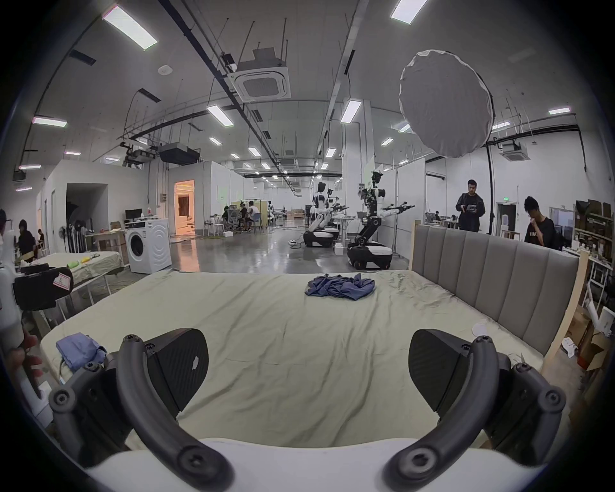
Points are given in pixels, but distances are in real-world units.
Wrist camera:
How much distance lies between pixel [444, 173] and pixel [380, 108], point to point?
Close to 529.2 centimeters.

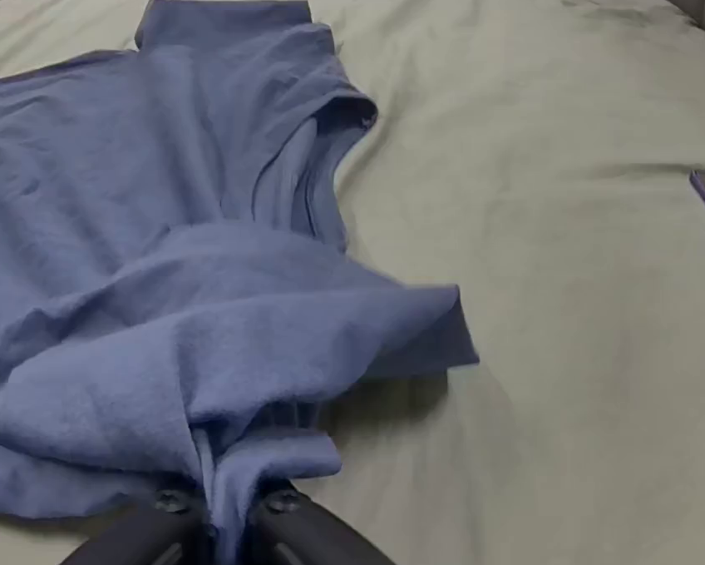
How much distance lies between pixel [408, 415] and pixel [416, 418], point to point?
Close to 0.4 centimeters.

